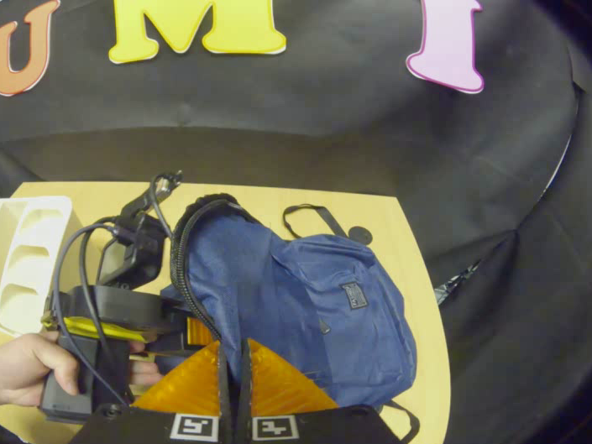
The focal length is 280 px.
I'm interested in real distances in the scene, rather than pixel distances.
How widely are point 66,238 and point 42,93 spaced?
0.445 meters

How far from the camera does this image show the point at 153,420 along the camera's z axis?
5.3cm

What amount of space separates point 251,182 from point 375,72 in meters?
0.373

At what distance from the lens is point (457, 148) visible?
488 millimetres

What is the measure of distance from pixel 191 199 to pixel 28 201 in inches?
13.42

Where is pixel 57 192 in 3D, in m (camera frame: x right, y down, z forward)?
(-0.609, -0.095, 0.497)

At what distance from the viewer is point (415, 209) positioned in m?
0.643

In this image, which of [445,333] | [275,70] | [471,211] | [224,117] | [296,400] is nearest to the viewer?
[296,400]

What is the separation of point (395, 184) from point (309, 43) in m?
0.387

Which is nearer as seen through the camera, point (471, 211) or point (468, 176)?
point (468, 176)

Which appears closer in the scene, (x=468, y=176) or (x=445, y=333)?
(x=468, y=176)

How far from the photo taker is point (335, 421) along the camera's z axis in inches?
2.50

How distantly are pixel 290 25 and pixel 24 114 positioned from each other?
2.078 feet

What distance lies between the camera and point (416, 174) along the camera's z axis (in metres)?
0.561

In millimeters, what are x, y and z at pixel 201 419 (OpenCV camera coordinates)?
(-25, 71, 60)

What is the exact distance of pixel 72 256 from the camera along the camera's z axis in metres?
0.267

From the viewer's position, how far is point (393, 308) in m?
0.367

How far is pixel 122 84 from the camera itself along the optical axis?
15.03 inches

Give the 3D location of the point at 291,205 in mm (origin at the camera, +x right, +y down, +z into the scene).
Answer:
(-8, -40, 576)

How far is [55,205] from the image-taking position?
0.259m

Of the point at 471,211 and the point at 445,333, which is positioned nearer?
the point at 471,211

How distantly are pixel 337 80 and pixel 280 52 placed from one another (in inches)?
4.30

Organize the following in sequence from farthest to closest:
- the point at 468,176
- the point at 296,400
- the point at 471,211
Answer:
the point at 471,211, the point at 468,176, the point at 296,400
